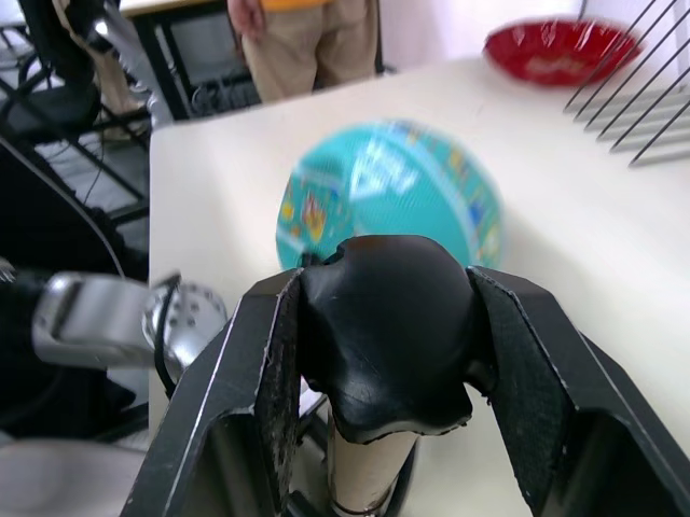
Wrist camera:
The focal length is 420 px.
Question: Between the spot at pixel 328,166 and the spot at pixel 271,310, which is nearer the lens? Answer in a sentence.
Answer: Of the spot at pixel 271,310 and the spot at pixel 328,166, the shallower in depth is the spot at pixel 271,310.

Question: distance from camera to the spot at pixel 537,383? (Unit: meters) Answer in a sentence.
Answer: Along the camera's viewing axis, the spot at pixel 537,383 is 0.064 meters out.

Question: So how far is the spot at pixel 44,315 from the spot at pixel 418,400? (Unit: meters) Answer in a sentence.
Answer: Between the spot at pixel 44,315 and the spot at pixel 418,400, the distance is 0.300 meters.

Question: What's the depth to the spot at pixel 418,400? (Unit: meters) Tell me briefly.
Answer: The depth of the spot at pixel 418,400 is 0.076 meters.

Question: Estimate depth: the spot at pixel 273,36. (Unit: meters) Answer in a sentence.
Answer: The spot at pixel 273,36 lies at roughly 1.080 meters from the camera.

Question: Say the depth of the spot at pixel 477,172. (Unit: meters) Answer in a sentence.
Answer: The estimated depth of the spot at pixel 477,172 from the camera is 0.301 meters.

